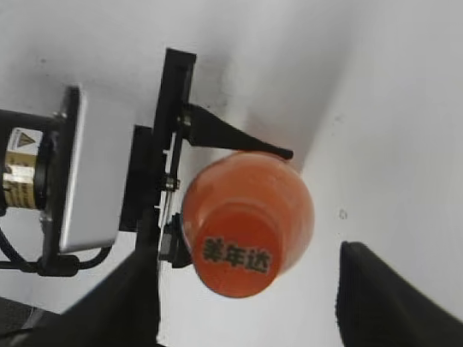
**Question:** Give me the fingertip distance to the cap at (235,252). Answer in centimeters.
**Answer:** 0.8

